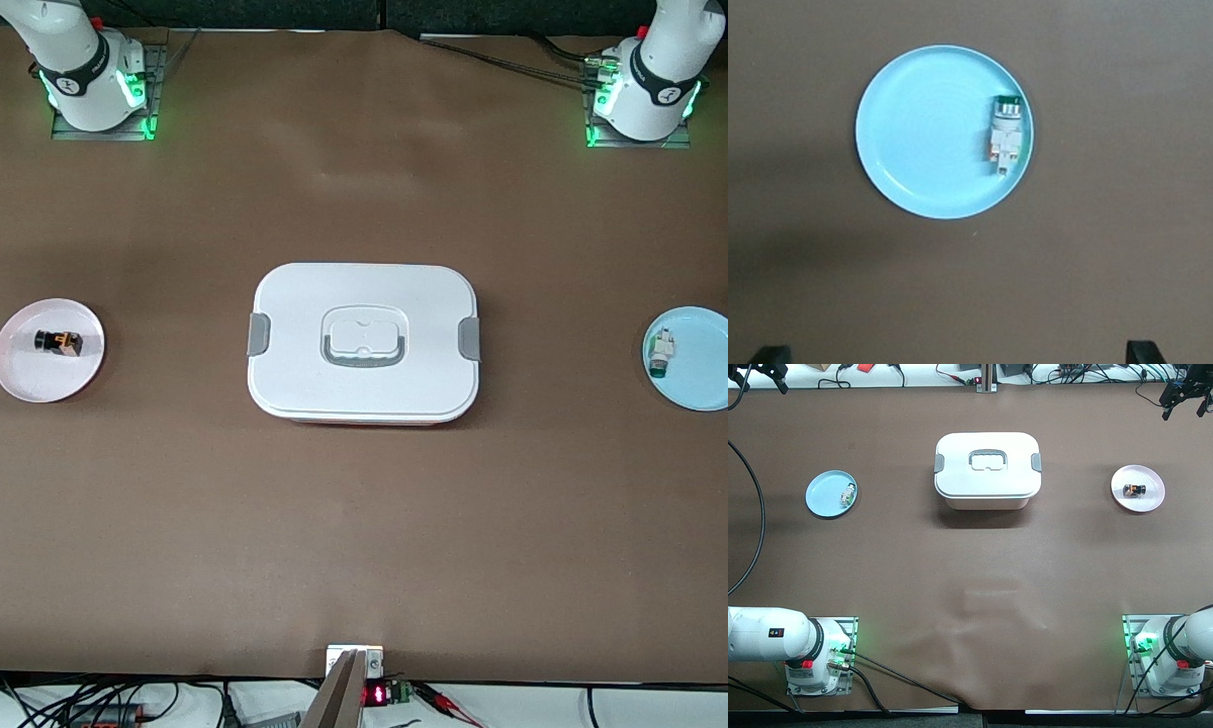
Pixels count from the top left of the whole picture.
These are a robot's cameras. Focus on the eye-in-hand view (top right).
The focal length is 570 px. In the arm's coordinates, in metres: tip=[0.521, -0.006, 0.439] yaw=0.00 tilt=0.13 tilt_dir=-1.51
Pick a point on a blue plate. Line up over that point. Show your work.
Blue plate: at (913, 153)
Spot straight below the gripper: (983, 110)
Gap right in the image: about -0.076 m
Gap up in the image: about -0.043 m
Image right, in the arm's axes = (cos(yaw), sin(yaw)) = (cos(0.00), sin(0.00)) = (1.000, 0.000)
Image up, in the arm's axes = (-sin(yaw), cos(yaw)) = (0.000, 1.000)
Move = gap right * image right + gap up * image up = -0.076 * (1.000, 0.000) + (-0.043) * (0.000, 1.000) = (-0.076, -0.043) m
Goal = tip + move = (0.521, -0.006) + (-0.076, -0.043) = (0.445, -0.049) m
Distance to move = sqrt((-0.076)^2 + (-0.043)^2) = 0.087 m
Lined up to begin with (within 0.02 m)? 0.087 >= 0.02, so no
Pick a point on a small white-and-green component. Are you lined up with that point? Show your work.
Small white-and-green component: at (1007, 136)
Spot straight below the gripper: (983, 110)
Gap right in the image: about 0.022 m
Gap up in the image: about -0.021 m
Image right, in the arm's axes = (cos(yaw), sin(yaw)) = (cos(0.00), sin(0.00)) = (1.000, 0.000)
Image up, in the arm's axes = (-sin(yaw), cos(yaw)) = (0.000, 1.000)
Move = gap right * image right + gap up * image up = 0.022 * (1.000, 0.000) + (-0.021) * (0.000, 1.000) = (0.022, -0.021) m
Goal = tip + move = (0.521, -0.006) + (0.022, -0.021) = (0.543, -0.027) m
Distance to move = sqrt(0.022^2 + (-0.021)^2) = 0.030 m
Lined up (within 0.02 m)? 0.030 >= 0.02, so no
